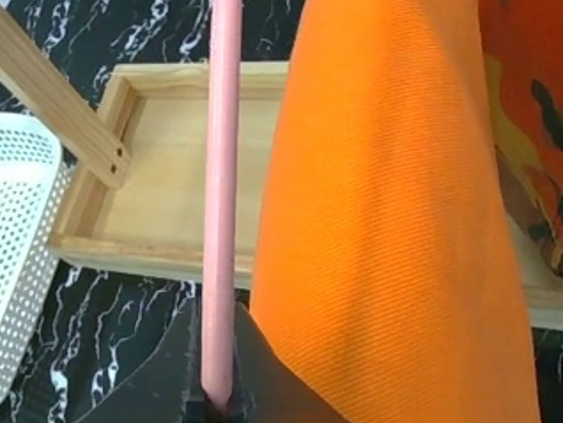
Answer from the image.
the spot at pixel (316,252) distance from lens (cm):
19.0
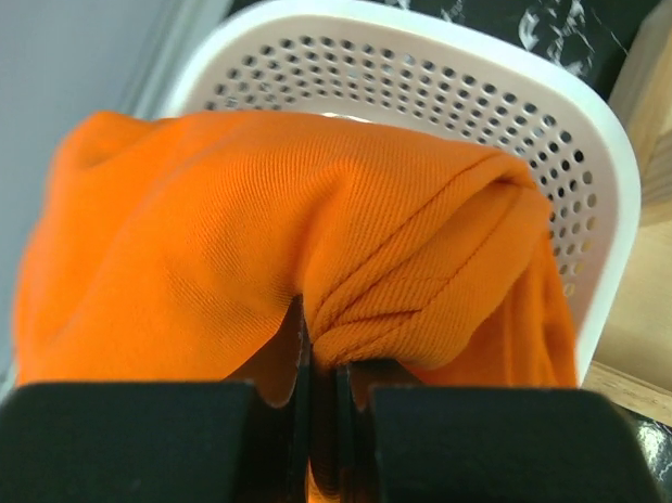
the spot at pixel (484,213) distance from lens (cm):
11.7
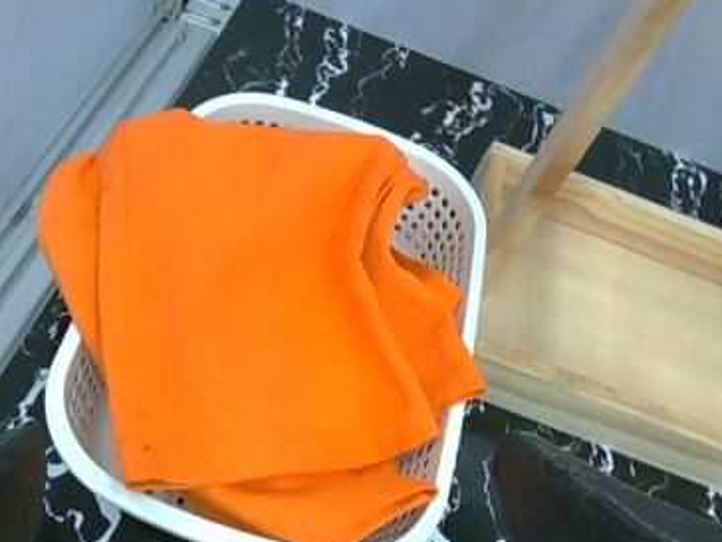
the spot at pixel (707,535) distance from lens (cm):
9.2
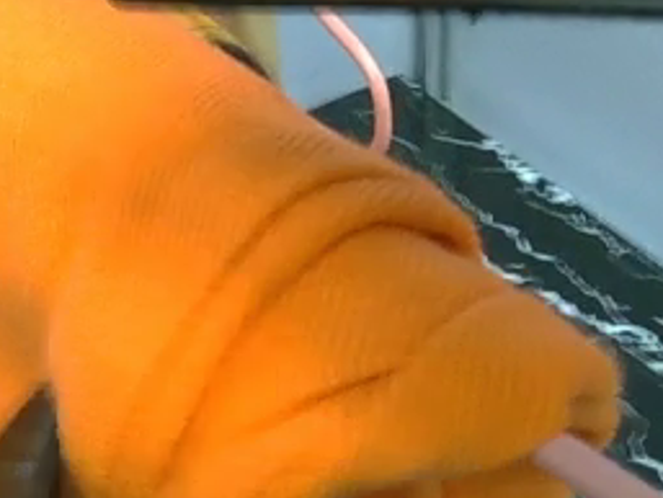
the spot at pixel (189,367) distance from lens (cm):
10.0
